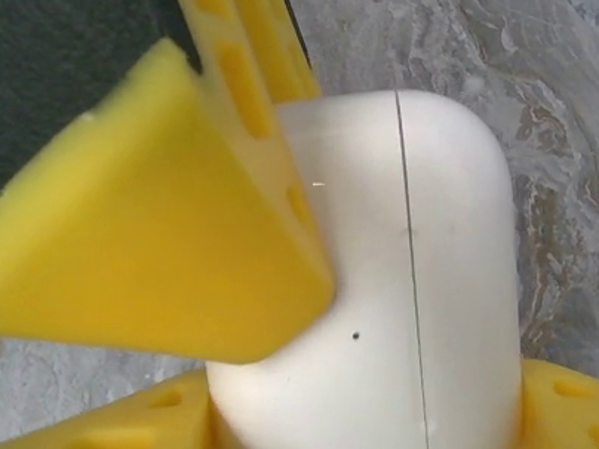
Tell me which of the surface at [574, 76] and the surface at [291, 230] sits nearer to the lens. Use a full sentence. Comparing the surface at [574, 76] and the surface at [291, 230], the smaller distance from the camera belongs to the surface at [291, 230].
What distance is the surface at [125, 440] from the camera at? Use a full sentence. Along the camera's viewing axis, the surface at [125, 440] is 76 millimetres out.
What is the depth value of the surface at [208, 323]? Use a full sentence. The camera depth at the surface at [208, 323] is 67 millimetres.
